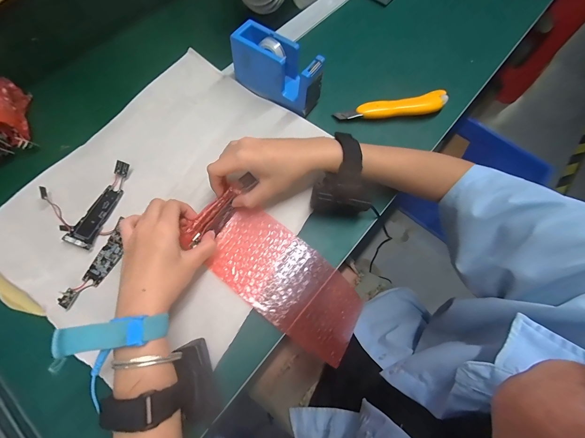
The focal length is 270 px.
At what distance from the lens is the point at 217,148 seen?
0.392 m

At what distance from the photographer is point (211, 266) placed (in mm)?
324

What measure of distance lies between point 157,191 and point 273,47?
0.248 metres

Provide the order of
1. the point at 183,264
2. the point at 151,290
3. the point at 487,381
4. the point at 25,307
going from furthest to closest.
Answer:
the point at 25,307
the point at 183,264
the point at 151,290
the point at 487,381

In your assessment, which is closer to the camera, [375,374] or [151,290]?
[151,290]

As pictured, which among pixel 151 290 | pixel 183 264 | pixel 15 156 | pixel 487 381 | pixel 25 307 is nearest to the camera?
pixel 487 381

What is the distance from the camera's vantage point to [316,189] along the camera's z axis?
1.112 feet

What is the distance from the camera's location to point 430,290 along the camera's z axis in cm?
113.8

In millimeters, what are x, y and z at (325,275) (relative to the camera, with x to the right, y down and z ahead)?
(40, 69, 325)

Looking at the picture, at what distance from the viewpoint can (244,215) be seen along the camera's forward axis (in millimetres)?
348

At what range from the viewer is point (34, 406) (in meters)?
0.277

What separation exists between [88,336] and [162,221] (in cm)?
10.9

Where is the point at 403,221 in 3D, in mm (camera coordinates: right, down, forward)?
(470, 11, 1135)

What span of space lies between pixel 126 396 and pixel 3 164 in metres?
0.383

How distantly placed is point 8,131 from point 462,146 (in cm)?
143.3

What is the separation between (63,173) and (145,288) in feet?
0.732

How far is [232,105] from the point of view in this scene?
1.350 ft

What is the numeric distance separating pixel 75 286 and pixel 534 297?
46.6 cm

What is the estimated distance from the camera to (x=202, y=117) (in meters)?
0.403

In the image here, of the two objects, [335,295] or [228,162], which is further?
[335,295]

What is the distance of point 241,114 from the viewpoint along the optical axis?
16.08 inches

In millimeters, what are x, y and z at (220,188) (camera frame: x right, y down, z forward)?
(-84, -35, 313)

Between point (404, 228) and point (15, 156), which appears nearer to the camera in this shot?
point (15, 156)
